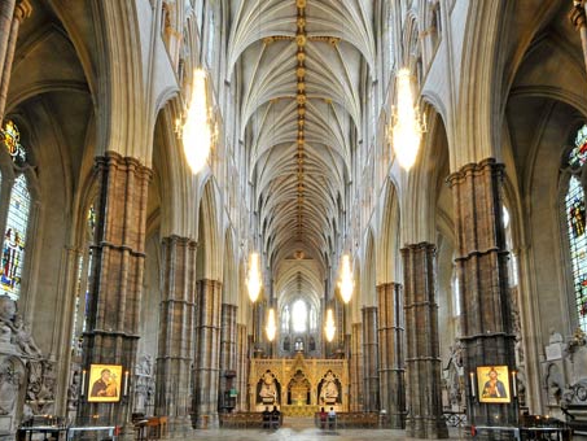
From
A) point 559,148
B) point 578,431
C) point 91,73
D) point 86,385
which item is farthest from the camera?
point 559,148

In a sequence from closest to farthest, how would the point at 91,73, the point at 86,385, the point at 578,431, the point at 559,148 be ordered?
the point at 86,385 → the point at 91,73 → the point at 578,431 → the point at 559,148

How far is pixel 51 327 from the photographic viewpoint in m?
25.2

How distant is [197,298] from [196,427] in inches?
237

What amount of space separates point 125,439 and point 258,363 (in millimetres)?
34940

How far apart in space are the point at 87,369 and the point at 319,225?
170ft

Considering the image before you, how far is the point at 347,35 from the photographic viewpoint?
113ft

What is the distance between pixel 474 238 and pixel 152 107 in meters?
10.3

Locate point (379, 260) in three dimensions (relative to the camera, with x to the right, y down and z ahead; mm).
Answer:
(4584, 2116, 32010)

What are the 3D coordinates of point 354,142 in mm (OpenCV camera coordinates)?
(4561, -5865, 44730)

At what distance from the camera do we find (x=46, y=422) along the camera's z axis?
747 inches

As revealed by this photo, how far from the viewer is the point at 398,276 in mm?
31498

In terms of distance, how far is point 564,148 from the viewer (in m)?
25.1

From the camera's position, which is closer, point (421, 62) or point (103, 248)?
point (103, 248)

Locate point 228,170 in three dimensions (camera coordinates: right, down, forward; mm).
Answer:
(-3810, -2938, 35298)

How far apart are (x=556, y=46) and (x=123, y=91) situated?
574 inches

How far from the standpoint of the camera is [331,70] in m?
39.0

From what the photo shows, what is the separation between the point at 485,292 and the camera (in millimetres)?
16033

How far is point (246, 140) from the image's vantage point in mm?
45671

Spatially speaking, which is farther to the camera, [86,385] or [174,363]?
[174,363]

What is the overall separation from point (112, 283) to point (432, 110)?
12761mm

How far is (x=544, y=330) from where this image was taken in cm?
2492

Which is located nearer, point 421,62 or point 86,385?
point 86,385
